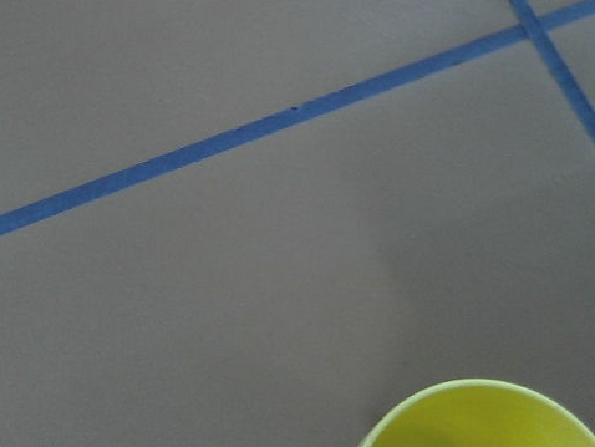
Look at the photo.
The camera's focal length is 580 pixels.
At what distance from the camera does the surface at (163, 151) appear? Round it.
approx. 30 cm

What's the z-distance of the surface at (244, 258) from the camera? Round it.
approx. 29 cm

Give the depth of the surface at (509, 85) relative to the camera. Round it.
approx. 32 cm

